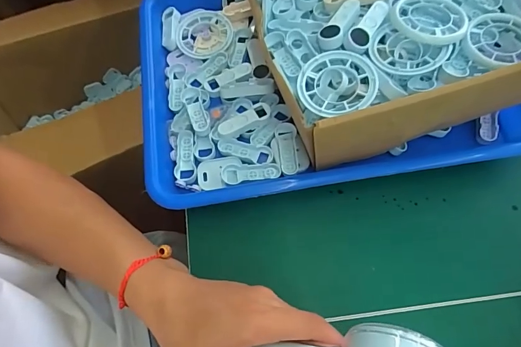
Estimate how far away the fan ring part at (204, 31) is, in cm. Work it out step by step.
Endpoints: (176, 34), (233, 34)
True size ≈ 5.8 cm
Size in the image = 233 - 176 = 57 px
Focal length ≈ 380 px
Depth = focal length × true size / size in the image = 380 × 5.8 / 57 = 38.7 cm
